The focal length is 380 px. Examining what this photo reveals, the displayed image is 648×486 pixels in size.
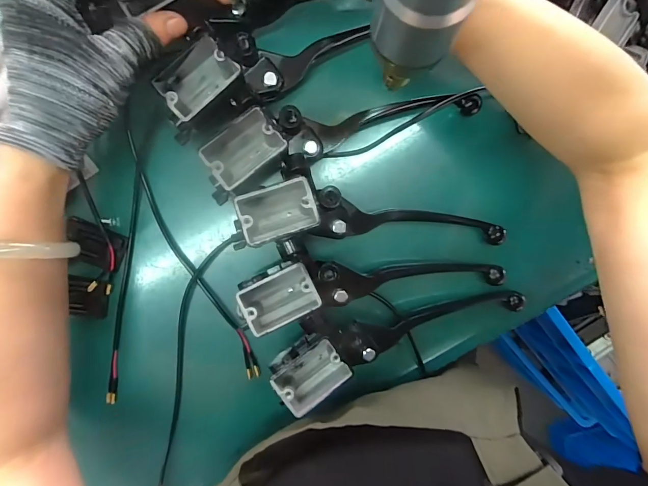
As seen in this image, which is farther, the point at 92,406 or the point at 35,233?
the point at 92,406

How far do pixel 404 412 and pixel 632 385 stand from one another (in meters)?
0.133

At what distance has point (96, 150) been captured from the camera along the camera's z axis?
316 millimetres

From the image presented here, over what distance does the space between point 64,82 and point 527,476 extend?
1.088 ft

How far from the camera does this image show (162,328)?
0.362m

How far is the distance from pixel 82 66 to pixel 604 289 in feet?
1.107

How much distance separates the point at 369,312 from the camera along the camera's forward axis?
1.070 ft

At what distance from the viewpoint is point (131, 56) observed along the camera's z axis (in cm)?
22.7

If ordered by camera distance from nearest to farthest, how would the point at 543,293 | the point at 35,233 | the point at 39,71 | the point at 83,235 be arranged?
the point at 39,71 < the point at 35,233 < the point at 83,235 < the point at 543,293

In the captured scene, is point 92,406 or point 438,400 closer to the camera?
point 438,400

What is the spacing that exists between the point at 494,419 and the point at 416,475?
6.3 centimetres

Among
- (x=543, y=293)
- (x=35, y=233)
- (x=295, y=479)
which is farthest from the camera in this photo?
(x=543, y=293)

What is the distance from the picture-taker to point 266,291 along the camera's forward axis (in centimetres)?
29.1

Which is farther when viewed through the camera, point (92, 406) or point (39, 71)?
point (92, 406)

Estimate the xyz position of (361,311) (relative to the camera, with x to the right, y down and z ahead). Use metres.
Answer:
(0.032, 0.058, 0.324)

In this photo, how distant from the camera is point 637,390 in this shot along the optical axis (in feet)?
0.650

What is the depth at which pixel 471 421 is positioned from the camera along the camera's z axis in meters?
0.248

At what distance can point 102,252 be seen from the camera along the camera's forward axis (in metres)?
0.307

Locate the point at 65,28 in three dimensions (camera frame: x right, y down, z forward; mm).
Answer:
(-141, -117, 206)

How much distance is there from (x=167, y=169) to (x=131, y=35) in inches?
4.48

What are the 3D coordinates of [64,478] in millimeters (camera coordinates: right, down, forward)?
(-176, 159, 255)

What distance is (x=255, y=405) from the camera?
1.179ft

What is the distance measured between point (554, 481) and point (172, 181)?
0.330 metres
